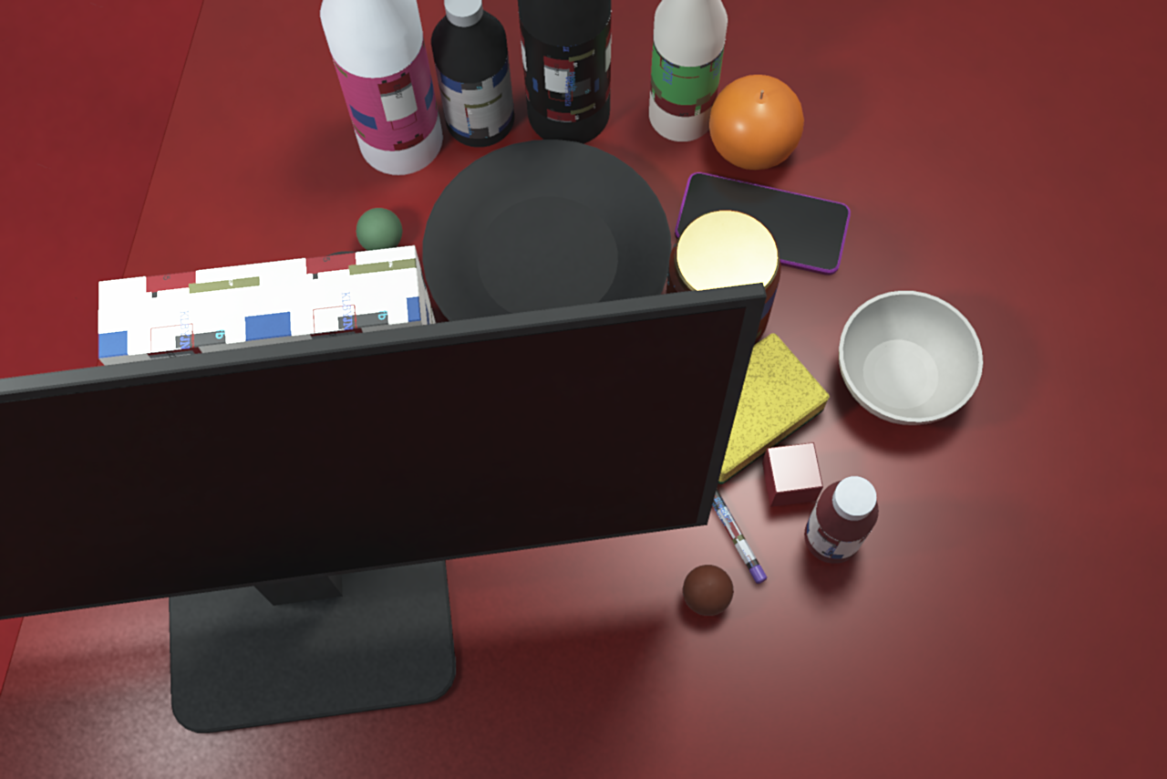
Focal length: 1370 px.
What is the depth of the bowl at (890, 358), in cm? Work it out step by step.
Real size ≈ 11.5 cm
Edge pixels: (839, 358), (982, 358)
Size in pixels = 982 - 839 = 143 px
Depth = focal length × real size / size in pixels = 1370 × 11.5 / 143 = 110.2 cm
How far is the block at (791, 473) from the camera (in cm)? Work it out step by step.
Real size ≈ 4.7 cm
Edge pixels: (788, 445), (796, 503)
Size in pixels = √((796 - 788)² + (503 - 445)²) = 59 px
Depth = focal length × real size / size in pixels = 1370 × 4.7 / 59 = 109.1 cm
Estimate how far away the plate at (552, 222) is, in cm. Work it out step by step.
Real size ≈ 21.0 cm
Edge pixels: (423, 239), (663, 209)
Size in pixels = √((663 - 423)² + (239 - 209)²) = 242 px
Depth = focal length × real size / size in pixels = 1370 × 21.0 / 242 = 118.9 cm
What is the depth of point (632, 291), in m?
1.17
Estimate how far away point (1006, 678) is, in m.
1.06
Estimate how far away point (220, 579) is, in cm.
95.2
